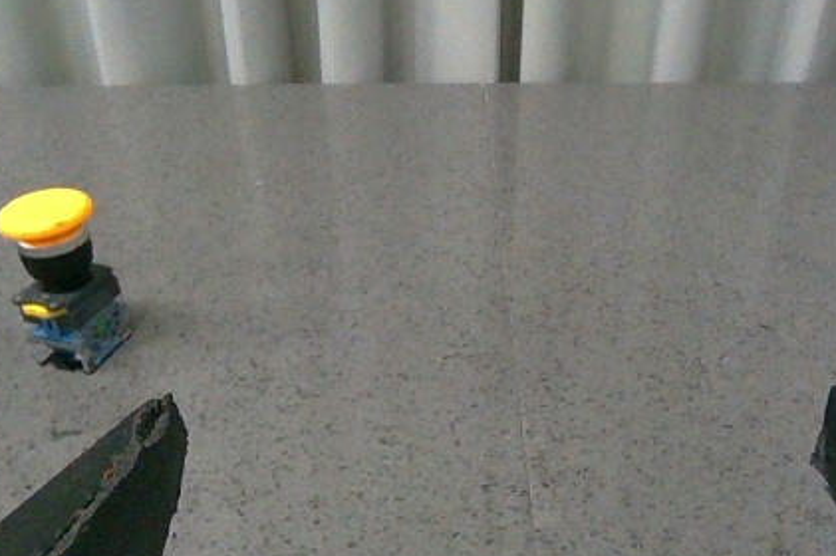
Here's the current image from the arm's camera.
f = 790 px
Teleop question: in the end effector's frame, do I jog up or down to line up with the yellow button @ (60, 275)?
down
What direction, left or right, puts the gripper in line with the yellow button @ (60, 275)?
left
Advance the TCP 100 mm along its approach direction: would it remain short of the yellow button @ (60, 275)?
yes
